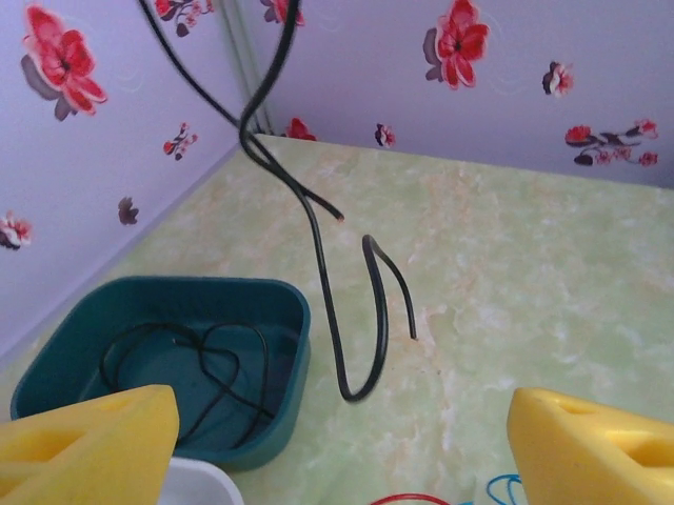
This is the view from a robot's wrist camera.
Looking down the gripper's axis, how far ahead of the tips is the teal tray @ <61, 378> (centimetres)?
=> 20.2 centimetres more.
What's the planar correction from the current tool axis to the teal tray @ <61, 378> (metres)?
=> It's 0.262 metres to the left and 0.216 metres down in the gripper's frame.
